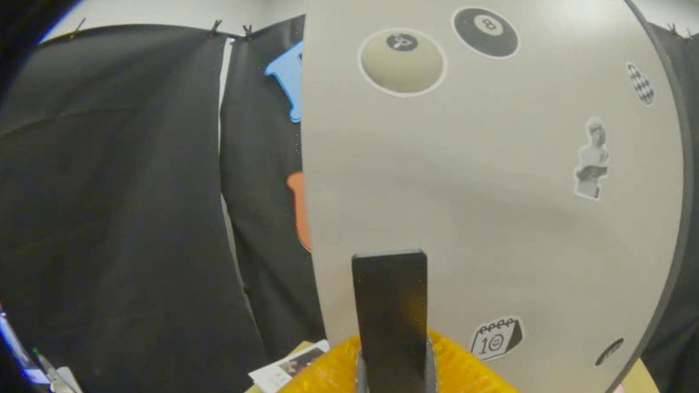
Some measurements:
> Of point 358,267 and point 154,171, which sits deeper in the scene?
point 154,171
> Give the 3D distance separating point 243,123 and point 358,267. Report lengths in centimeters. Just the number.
103
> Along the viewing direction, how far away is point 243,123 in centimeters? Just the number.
99
